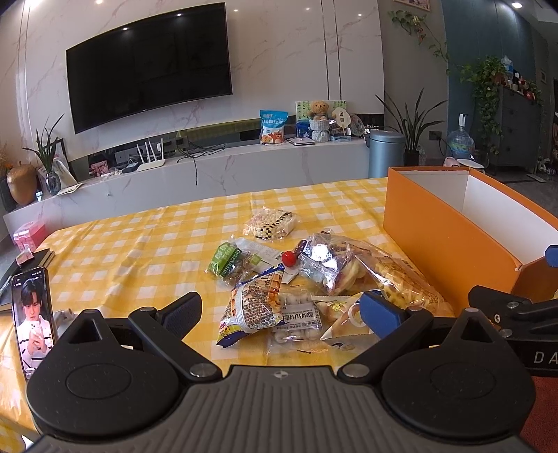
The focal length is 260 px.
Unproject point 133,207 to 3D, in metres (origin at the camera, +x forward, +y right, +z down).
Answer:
(1.545, -1.000, -0.166)

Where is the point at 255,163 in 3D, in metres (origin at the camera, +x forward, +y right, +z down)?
(1.613, -0.176, -0.437)

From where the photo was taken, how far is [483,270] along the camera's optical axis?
221 millimetres

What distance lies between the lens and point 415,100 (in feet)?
6.085

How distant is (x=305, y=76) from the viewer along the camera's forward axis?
1.631 metres

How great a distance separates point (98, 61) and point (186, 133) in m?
0.916

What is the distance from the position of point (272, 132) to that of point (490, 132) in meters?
2.203

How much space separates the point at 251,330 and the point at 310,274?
10.9 centimetres

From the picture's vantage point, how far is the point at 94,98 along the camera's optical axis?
1283mm

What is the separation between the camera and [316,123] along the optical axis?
1.659 metres

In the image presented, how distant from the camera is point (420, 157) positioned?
1.935 meters

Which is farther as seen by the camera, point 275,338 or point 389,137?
point 389,137

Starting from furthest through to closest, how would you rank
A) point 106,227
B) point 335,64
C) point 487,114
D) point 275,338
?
point 487,114 → point 335,64 → point 106,227 → point 275,338

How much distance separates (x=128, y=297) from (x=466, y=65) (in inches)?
114.35

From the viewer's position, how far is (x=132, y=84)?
132.1cm

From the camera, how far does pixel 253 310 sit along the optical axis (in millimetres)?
261

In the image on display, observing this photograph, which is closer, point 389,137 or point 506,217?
point 506,217

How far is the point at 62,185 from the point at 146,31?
127.5 cm

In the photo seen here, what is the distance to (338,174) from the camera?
1.755 m

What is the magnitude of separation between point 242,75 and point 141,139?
33.24 inches

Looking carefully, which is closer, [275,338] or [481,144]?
[275,338]

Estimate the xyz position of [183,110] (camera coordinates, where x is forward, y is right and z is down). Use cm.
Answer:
(158.1, -69.3, -84.0)

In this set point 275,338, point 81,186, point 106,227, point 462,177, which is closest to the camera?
point 275,338
